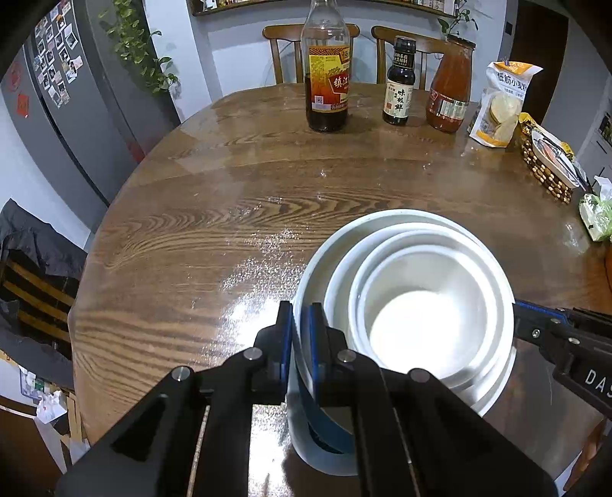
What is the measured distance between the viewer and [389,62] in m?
0.925

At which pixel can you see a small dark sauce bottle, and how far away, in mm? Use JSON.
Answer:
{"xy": [399, 84], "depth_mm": 270}

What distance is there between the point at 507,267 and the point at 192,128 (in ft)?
1.798

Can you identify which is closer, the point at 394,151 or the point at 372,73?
the point at 394,151

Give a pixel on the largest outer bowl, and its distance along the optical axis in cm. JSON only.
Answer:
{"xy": [310, 275], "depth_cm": 12.4}

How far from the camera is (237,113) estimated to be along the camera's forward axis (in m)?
0.388

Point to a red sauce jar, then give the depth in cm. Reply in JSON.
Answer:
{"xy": [450, 88], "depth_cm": 25.7}

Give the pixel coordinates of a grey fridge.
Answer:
(64, 107)

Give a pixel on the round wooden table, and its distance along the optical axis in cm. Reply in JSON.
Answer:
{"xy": [229, 199], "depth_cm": 25.8}

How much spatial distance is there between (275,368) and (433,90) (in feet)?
1.442

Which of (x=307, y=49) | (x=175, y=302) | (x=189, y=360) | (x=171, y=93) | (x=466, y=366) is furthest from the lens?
(x=171, y=93)

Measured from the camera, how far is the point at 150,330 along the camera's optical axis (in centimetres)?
17.8

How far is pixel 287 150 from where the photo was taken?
30.2 cm

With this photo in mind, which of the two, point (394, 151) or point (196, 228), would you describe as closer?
point (196, 228)

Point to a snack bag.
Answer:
[501,103]

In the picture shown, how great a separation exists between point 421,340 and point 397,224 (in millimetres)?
75

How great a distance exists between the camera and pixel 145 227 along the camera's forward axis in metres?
0.247

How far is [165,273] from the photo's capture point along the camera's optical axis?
21.0 cm

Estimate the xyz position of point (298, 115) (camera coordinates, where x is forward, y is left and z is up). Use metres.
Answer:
(0.362, 0.014, 0.236)

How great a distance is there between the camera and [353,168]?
0.275 meters

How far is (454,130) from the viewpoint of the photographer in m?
0.323

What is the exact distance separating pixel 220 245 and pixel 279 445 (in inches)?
7.49

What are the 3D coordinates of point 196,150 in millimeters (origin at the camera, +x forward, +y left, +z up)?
(329, 181, 164)
